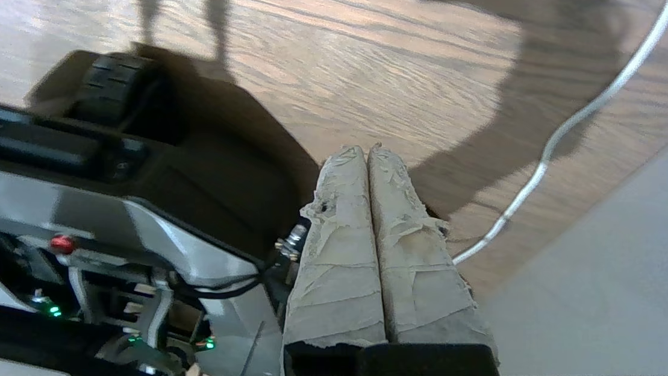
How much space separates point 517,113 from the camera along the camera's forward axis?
0.512 metres

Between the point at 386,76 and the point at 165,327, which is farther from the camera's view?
the point at 165,327

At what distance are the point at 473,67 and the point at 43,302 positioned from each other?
2.521 ft

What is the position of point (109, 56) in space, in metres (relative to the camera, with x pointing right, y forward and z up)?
(-0.279, 0.478, 0.163)

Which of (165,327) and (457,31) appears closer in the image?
(457,31)

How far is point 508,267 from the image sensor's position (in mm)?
771

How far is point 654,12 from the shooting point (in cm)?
39.5

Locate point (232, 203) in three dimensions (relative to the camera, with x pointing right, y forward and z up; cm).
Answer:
(-11.7, 44.9, -1.9)

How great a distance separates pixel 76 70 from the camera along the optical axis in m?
0.573

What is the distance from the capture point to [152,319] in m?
0.623

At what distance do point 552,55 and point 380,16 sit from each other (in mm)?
204

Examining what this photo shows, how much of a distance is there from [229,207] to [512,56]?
37.5 centimetres

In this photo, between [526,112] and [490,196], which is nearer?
[526,112]

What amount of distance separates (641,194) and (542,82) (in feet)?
0.742

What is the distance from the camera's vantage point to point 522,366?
0.685 metres

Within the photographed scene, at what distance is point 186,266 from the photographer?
430mm

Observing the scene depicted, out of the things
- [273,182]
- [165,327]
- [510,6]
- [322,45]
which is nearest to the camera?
[510,6]

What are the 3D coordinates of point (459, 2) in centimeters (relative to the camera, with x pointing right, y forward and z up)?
(13.7, 42.1, 20.3)

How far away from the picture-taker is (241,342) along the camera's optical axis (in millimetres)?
571

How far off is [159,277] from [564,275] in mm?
639

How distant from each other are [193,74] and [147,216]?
260 mm

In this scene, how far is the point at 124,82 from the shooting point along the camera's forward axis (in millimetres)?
459

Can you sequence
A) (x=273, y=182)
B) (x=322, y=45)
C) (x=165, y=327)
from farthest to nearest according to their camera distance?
(x=165, y=327) > (x=273, y=182) > (x=322, y=45)
